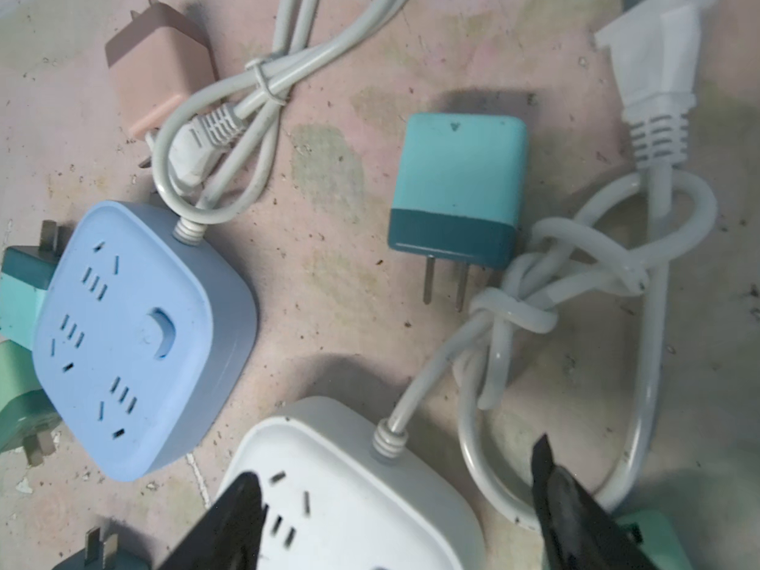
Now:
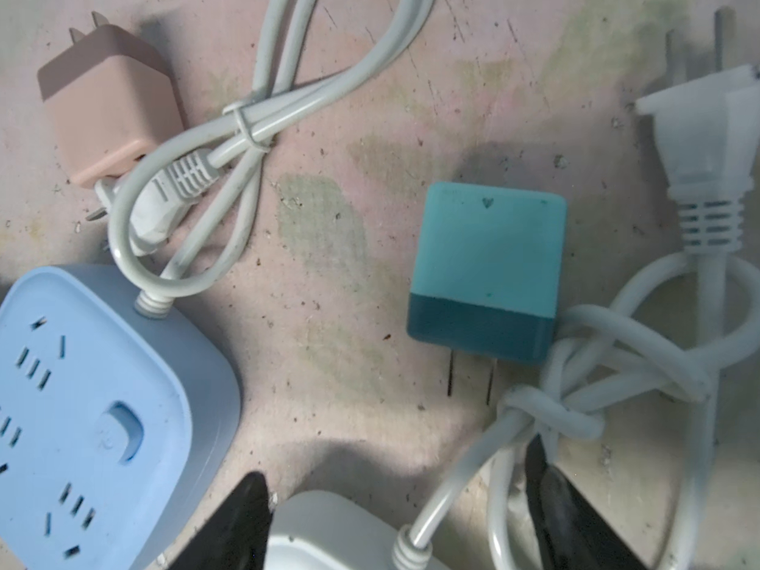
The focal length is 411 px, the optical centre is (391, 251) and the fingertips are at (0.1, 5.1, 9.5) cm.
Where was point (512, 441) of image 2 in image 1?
[479, 340]
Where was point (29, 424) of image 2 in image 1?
[90, 329]
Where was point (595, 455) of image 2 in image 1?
[560, 364]
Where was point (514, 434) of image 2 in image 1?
[479, 331]
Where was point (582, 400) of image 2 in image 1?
[538, 299]
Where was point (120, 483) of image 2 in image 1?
[157, 375]
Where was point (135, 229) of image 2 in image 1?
[174, 168]
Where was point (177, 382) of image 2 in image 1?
[202, 290]
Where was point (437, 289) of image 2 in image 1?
[412, 202]
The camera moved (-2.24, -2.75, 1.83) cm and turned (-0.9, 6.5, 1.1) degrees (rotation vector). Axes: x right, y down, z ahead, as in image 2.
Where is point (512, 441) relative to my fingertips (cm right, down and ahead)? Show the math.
Match in image 1: (479, 340)
Lens distortion: small
Without the rotation = (479, 340) rotated by (0.9, -6.5, -1.1) degrees = (433, 331)
Disparity in y = 331 − 441 = -110 px
Pixels from centre = 331 − 251 = 80 px
Depth = (focal length × move down − pixels from centre × move ahead) / disparity = (411 × (-2.75) − 80 × 1.83) / (-110) = (-1130.25 − 146.4) / (-110) = -1276.65 / (-110) = 11.6 cm
Right of the camera ≈ 3.4 cm
Down from the camera ≈ 5.0 cm
From the fingertips = (right, down, depth) − fingertips = (3.4, 5.0, 11.6) − (0.1, 5.1, 9.5) = (3.3, -0.1, 2.1) cm
Between the fingers? no
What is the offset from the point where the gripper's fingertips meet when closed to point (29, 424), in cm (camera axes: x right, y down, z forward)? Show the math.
Match in image 1: (90, 329)
Lens distortion: small
Without the rotation = (90, 329) rotated by (0.9, -6.5, -1.1) degrees = (14, 336)
Disparity in y = 336 − 424 = -88 px
Pixels from centre = 336 − 251 = 85 px
Depth = (focal length × move down − pixels from centre × move ahead) / disparity = (411 × (-2.75) − 85 × 1.83) / (-88) = (-1130.25 − 155.55) / (-88) = -1285.8 / (-88) = 14.6 cm
Right of the camera ≈ -12.9 cm
Down from the camera ≈ 5.8 cm
From the fingertips = (right, down, depth) − fingertips = (-12.9, 5.8, 14.6) − (0.1, 5.1, 9.5) = (-13.0, 0.7, 5.1) cm
Between the fingers? no
